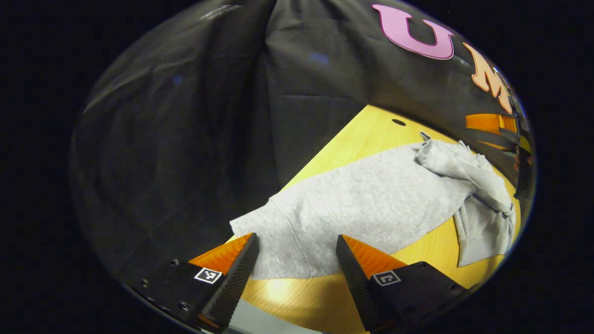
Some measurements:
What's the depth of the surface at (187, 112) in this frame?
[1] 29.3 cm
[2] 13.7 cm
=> 1
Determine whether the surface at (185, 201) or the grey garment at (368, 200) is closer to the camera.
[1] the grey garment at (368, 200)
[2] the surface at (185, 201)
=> 1
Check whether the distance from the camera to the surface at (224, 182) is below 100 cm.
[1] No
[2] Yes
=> 2
